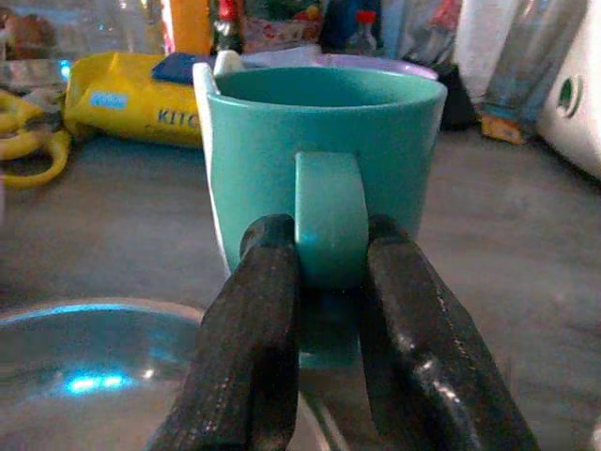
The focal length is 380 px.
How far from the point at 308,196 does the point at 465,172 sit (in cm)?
29.6

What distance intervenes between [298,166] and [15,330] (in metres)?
0.116

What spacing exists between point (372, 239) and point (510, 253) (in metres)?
0.193

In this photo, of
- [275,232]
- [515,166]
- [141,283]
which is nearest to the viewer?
[275,232]

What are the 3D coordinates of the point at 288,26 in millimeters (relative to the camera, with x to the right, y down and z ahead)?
(-13, -214, 425)

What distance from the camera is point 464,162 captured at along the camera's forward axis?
358 millimetres

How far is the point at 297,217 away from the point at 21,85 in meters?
0.454

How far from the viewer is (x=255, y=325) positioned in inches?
2.35

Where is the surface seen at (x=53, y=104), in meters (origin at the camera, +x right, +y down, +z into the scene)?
(-0.195, -0.090, 0.300)

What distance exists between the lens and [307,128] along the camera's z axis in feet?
0.301

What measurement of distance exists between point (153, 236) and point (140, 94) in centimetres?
12.8

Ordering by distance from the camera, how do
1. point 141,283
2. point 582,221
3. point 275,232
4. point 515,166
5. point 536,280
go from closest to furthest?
point 275,232, point 141,283, point 536,280, point 582,221, point 515,166

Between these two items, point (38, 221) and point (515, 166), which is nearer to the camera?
point (38, 221)

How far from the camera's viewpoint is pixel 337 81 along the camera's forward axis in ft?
0.559

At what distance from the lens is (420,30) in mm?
469

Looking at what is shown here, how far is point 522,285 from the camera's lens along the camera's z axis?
0.680 ft

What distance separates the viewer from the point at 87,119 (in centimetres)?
28.9

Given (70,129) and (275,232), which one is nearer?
(275,232)

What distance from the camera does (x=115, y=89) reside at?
286 mm

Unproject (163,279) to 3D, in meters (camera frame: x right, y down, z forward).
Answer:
(-0.067, 0.030, 0.186)

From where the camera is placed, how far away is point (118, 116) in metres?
0.283

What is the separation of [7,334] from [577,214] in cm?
34.8

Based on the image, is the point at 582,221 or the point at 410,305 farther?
the point at 582,221
